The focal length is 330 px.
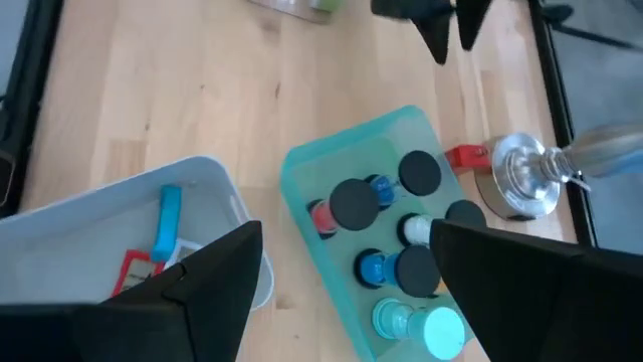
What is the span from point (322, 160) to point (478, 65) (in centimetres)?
33.3

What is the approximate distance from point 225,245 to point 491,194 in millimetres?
455

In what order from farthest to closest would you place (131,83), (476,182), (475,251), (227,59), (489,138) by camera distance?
1. (489,138)
2. (476,182)
3. (227,59)
4. (131,83)
5. (475,251)

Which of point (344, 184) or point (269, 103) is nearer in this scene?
point (344, 184)

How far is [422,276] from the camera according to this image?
0.971ft

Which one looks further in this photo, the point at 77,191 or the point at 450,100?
the point at 450,100

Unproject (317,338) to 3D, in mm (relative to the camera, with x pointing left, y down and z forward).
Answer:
(2, 171, 351)

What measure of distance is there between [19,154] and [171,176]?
0.484ft

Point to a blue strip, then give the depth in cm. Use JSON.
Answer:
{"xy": [167, 221], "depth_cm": 29.2}

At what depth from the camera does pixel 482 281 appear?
0.259 feet

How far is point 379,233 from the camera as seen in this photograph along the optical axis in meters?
0.403

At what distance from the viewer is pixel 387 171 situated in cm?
42.8

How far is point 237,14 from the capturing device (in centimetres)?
41.2

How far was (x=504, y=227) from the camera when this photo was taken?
0.470 meters

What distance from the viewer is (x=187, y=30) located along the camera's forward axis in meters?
0.386

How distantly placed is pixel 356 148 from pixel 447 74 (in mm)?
213

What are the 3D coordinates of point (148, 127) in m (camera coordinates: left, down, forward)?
(0.183, -0.056, 0.346)

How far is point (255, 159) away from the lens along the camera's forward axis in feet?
1.231
